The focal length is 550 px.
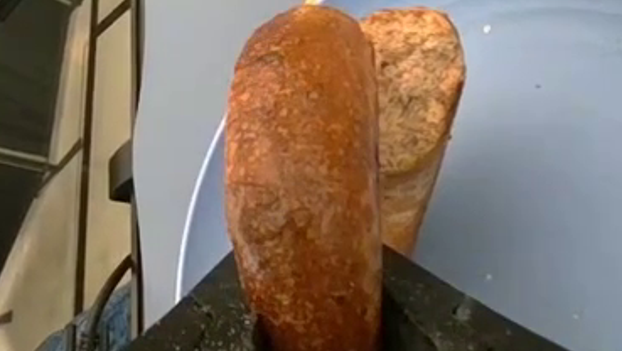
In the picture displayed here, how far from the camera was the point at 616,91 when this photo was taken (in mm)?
134

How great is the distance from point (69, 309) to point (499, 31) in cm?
205.7

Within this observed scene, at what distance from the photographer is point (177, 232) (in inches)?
10.82

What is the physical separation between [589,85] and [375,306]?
0.09 metres

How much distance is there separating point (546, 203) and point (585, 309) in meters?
0.03

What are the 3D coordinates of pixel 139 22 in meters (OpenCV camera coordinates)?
(-0.116, -0.103, 0.353)

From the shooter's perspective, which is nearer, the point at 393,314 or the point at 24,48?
the point at 393,314

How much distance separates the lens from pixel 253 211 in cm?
7.1

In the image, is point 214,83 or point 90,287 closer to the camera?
point 214,83

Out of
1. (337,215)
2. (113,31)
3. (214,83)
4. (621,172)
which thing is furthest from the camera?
(113,31)

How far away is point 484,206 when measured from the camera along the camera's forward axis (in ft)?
0.50

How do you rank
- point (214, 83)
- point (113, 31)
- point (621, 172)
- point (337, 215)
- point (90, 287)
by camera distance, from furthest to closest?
1. point (113, 31)
2. point (90, 287)
3. point (214, 83)
4. point (621, 172)
5. point (337, 215)

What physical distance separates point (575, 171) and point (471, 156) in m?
0.03

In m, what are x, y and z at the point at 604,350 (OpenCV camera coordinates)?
(0.064, 0.038, 0.129)

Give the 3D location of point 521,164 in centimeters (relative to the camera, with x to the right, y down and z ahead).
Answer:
(5.4, -0.3, 14.9)

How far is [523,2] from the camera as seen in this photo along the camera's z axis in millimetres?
146

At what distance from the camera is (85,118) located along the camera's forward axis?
2.17m

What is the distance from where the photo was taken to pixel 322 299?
0.07m

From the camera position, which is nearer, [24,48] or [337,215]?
[337,215]

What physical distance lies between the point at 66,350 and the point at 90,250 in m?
1.79

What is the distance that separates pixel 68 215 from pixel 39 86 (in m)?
0.65

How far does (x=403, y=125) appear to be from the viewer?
0.10 meters

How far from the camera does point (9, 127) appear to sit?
7.127 feet
